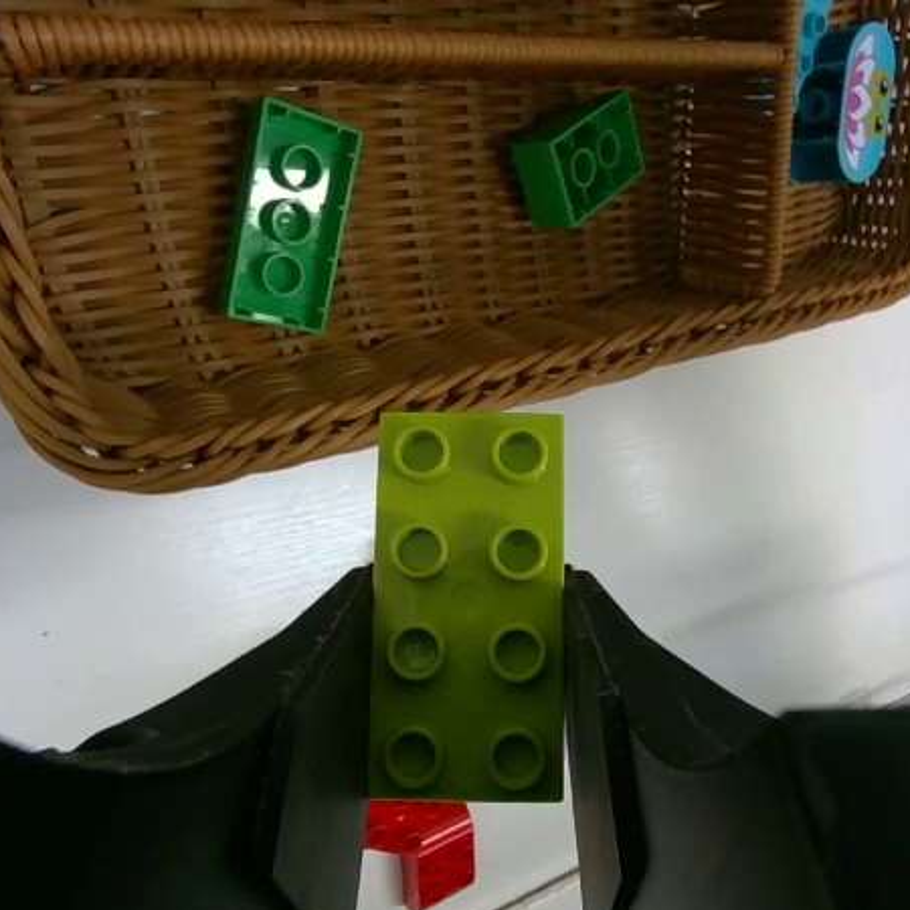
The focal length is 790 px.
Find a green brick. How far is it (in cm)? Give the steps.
Location: (466, 686)
Opposite edges: (464, 800), (473, 416)
Size in the image = √((473 - 464)² + (800 - 416)²) = 384 px
Actual size ≈ 6.3 cm
Depth = focal length · actual size / size in the image = 790 · 6.3 / 384 = 13.0 cm
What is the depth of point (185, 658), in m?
0.288
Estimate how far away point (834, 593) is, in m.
0.543
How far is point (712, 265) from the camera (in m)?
0.337
